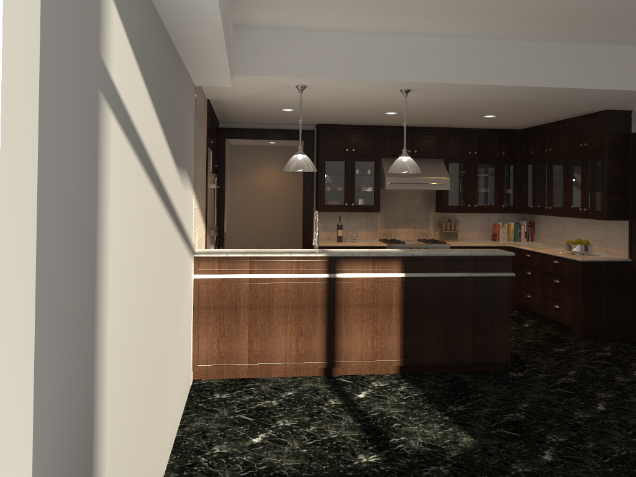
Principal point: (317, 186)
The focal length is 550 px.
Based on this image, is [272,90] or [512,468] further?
[272,90]

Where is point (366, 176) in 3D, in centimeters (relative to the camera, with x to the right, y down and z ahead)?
(70, -15, 789)

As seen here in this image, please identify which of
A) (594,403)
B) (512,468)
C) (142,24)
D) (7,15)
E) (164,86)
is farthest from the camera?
(594,403)

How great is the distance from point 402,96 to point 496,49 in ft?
3.36

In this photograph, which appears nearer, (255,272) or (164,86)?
(164,86)

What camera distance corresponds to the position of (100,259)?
1.72 m

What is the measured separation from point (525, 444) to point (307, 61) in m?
3.29

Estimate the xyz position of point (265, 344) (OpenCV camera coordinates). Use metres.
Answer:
(-0.45, 1.35, 4.70)

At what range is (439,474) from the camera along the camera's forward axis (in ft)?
10.3

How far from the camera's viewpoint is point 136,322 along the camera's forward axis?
228 cm

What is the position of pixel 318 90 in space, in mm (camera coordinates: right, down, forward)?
(9, -921, 5244)

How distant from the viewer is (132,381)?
222 centimetres

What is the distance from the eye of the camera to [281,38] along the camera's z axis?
4.66 m

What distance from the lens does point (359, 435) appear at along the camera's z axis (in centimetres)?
365

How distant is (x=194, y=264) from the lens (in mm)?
4620

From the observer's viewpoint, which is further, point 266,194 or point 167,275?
point 266,194

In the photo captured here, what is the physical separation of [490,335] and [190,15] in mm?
3809

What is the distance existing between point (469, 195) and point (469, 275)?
335 cm

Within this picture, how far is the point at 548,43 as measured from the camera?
4.95 meters

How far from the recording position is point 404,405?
4170 millimetres

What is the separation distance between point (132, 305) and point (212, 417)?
2.08 meters

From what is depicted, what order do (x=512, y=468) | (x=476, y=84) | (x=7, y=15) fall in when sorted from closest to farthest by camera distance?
(x=7, y=15) < (x=512, y=468) < (x=476, y=84)

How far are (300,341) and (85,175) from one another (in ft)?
11.5
